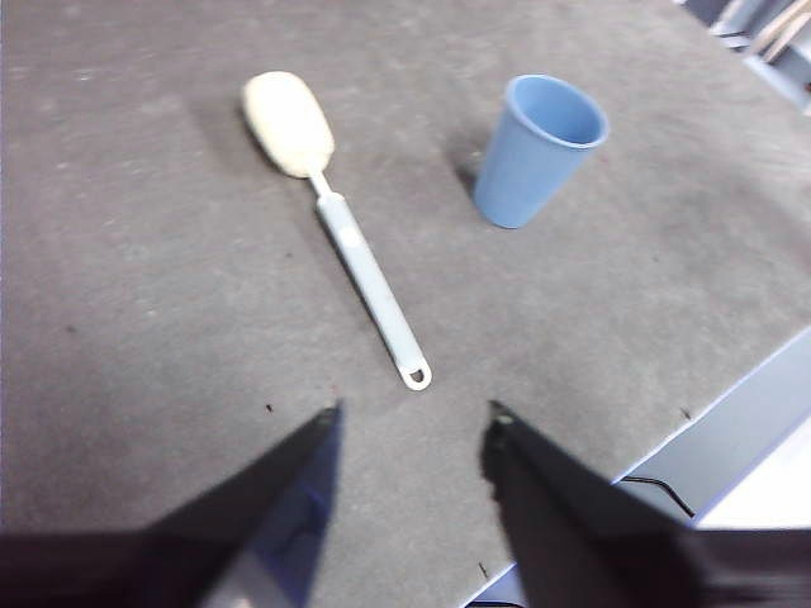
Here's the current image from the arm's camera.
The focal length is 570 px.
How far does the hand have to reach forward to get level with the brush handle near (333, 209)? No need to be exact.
30 centimetres
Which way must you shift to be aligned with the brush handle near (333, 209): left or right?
Left
